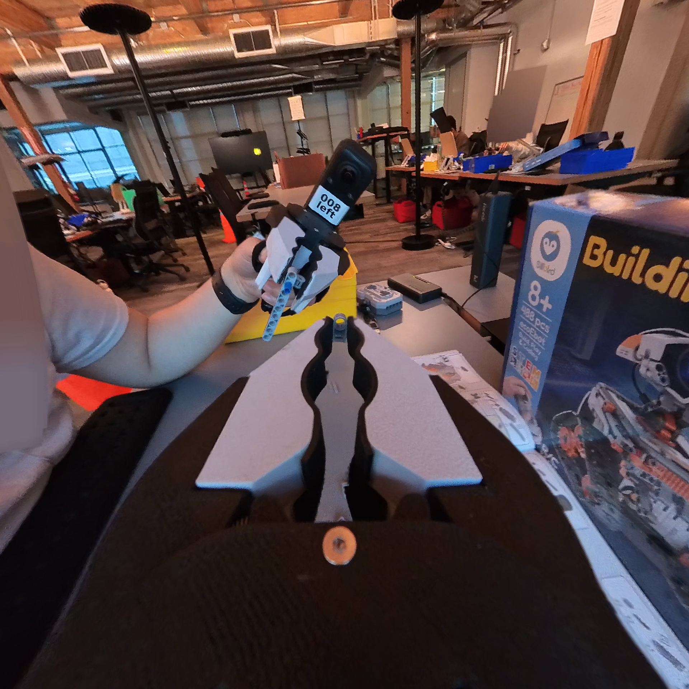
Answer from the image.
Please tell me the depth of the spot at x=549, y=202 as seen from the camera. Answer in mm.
222 millimeters

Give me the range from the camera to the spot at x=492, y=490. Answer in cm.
6.2 centimeters

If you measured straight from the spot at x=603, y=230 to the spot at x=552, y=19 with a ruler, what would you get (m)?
7.323 meters

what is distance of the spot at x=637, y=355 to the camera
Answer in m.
0.167 meters

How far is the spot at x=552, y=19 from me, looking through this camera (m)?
4.523 meters

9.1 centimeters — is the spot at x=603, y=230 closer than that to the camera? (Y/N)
N

